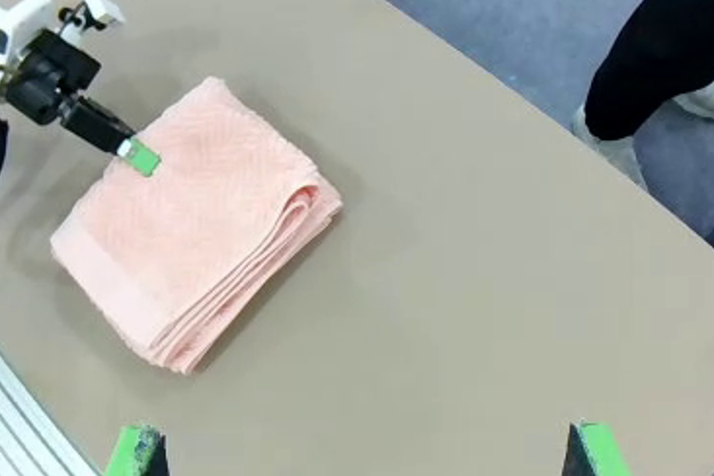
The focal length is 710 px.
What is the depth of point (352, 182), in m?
0.738
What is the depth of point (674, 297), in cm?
66.4
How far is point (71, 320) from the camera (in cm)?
74.3
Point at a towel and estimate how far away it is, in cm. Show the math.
Position in the image: (203, 244)
Opposite edges: (104, 317), (278, 132)
Apparent size = sqrt((278 - 104)^2 + (317 - 132)^2) = 254 px
True size ≈ 25.2 cm
Depth = focal length * true size / apparent size = 710 * 25.2 / 254 = 70.4 cm
